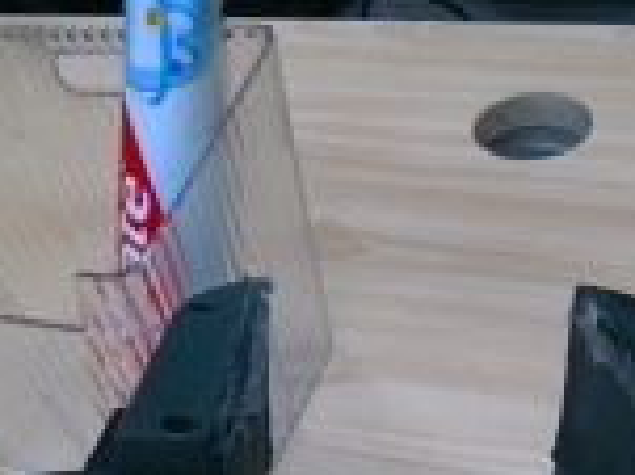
Seen from the camera, of the tube at (170,56) and pixel (334,279) the further one is pixel (334,279).
Straight-line distance, the tube at (170,56) to pixel (523,48): twenty-seven centimetres.
The straight-line distance between pixel (468,14) and pixel (367,363) is one hundred fifty-three centimetres.
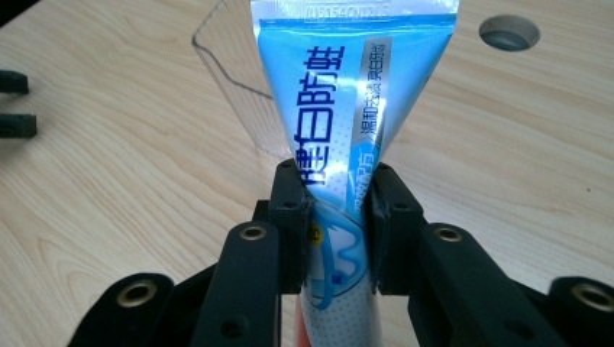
Seen from the camera, of pixel (309,271) and pixel (594,38) the further one is pixel (594,38).
Straight-line distance, pixel (416,110) to the blue toothpaste tube at (348,109): nineteen centimetres.
The straight-line distance between pixel (594,38) and pixel (556,107) is nine centimetres.
